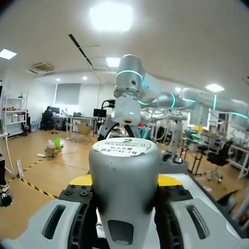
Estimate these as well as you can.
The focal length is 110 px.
What's nearer the camera in this picture, the probe at (125,186) or the spot at (84,53)? From the camera's viewpoint, the closer of the probe at (125,186) and the spot at (84,53) is the probe at (125,186).
Need the closer of the spot at (149,185) and the spot at (165,158) to the camera. The nearer to the camera, of the spot at (149,185) and the spot at (165,158), is the spot at (149,185).
depth check: the spot at (46,91) beyond the spot at (42,158)? Return a boolean. true
